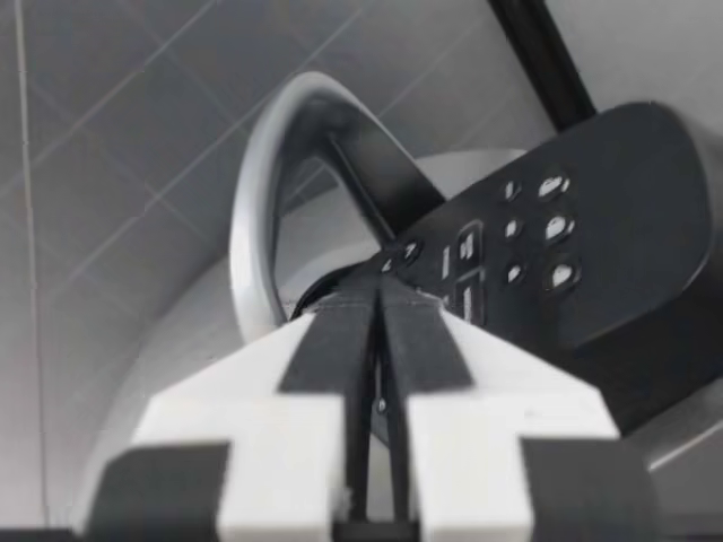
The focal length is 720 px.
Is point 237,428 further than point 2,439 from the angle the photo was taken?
No

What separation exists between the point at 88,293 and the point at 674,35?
0.366 metres

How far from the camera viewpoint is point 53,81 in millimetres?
325

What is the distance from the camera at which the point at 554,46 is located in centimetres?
39.1

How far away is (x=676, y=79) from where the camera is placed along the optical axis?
44.5 cm

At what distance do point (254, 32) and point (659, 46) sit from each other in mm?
239

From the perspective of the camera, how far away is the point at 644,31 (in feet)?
1.365

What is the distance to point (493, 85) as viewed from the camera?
409 millimetres

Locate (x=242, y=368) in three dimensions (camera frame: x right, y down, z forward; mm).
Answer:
(-15, 11, 78)

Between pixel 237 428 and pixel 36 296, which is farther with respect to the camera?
pixel 36 296

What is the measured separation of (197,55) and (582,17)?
20.5cm

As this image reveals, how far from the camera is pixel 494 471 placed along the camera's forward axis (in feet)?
0.186

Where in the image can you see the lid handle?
(264,191)

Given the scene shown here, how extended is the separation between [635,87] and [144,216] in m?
0.293

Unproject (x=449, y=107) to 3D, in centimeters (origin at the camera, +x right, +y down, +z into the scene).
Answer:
(3.6, -8.9, 40.4)

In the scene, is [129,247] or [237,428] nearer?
[237,428]

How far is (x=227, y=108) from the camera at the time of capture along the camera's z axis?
0.365 m

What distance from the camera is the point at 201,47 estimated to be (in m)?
0.345
